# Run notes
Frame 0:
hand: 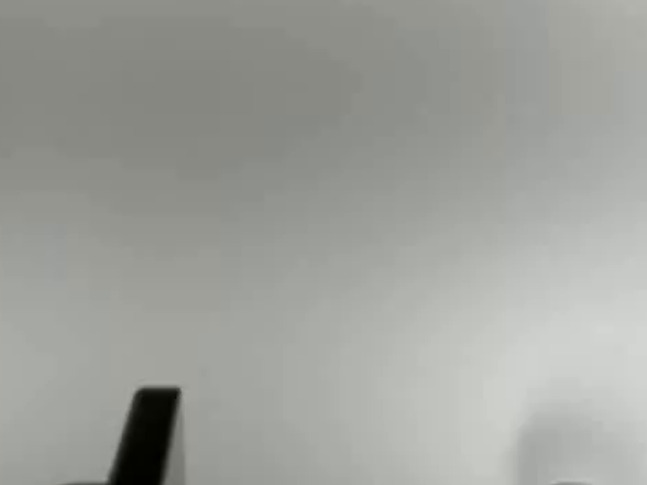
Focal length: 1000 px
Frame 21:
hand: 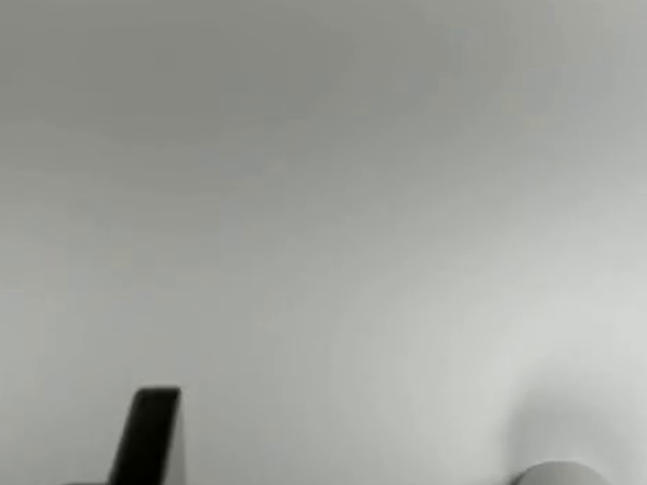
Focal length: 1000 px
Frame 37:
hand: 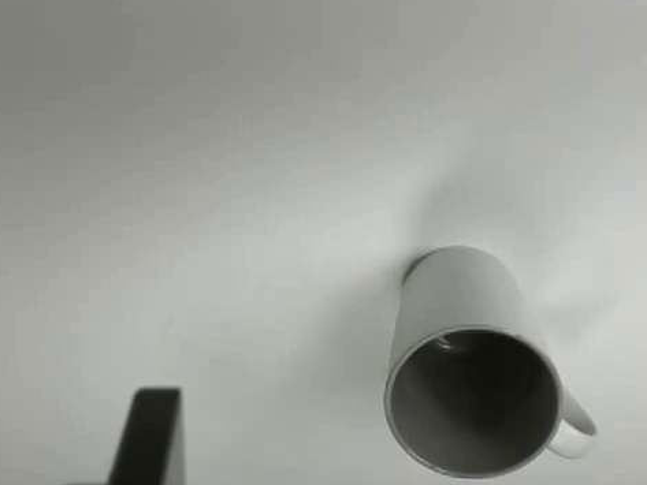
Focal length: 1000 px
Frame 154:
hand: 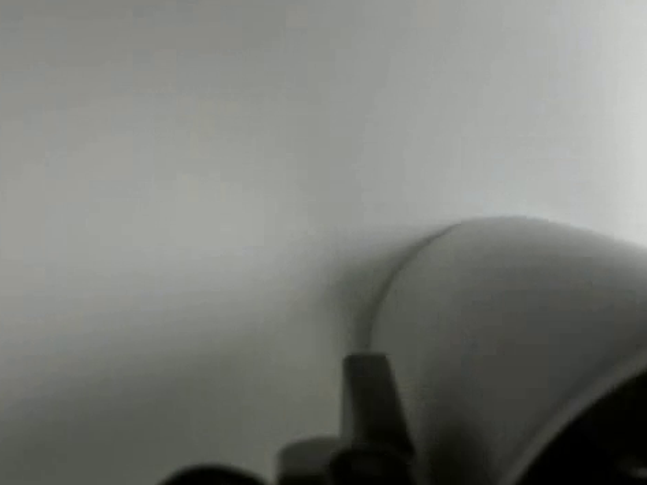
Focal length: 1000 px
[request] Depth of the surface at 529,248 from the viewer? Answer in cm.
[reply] 21.3
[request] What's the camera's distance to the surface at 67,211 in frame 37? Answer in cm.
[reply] 58.6
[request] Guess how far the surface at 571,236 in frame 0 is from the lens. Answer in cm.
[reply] 61.4
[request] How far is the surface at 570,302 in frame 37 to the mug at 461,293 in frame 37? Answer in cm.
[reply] 10.8
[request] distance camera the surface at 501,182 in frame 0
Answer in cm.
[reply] 61.5
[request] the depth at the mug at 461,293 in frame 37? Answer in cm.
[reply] 50.6
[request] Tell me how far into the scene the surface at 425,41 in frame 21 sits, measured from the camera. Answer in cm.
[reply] 60.7
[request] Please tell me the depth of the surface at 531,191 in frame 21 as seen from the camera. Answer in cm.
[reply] 61.3
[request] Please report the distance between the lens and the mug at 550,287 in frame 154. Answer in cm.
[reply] 18.2
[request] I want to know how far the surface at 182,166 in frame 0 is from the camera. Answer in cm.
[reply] 65.2
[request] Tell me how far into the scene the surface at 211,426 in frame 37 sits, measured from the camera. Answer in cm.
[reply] 63.3
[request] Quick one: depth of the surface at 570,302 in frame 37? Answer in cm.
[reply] 58.6
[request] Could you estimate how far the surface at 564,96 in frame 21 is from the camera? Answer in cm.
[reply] 59.9
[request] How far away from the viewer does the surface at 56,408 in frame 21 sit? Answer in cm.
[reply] 70.8
